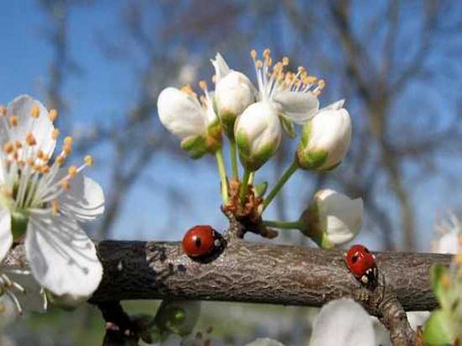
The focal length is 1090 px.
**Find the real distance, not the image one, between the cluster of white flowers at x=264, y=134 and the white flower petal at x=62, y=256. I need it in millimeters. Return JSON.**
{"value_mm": 27}

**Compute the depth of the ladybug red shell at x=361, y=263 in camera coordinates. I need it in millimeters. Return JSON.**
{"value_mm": 113}

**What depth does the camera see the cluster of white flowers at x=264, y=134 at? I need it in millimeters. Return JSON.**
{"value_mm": 124}

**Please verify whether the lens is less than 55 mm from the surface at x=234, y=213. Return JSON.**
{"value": false}

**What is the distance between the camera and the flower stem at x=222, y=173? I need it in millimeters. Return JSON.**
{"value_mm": 127}

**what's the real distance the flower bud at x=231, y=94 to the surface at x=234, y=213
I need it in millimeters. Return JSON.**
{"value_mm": 14}

